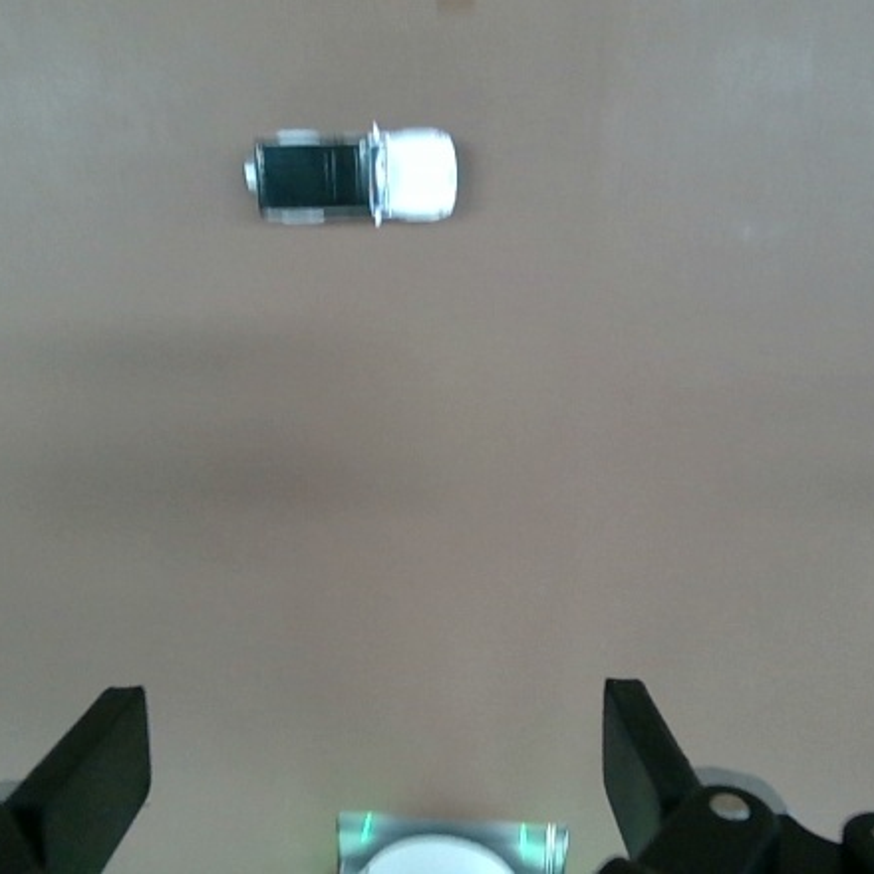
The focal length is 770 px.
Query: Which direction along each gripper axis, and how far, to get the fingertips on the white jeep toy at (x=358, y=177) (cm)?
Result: 3.5 left / 17.7 up / 33.7 forward
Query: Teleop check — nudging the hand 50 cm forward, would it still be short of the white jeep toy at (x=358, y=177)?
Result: No.
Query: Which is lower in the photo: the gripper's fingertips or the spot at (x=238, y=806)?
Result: The spot at (x=238, y=806).
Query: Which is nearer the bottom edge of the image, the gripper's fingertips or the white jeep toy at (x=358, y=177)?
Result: The gripper's fingertips.
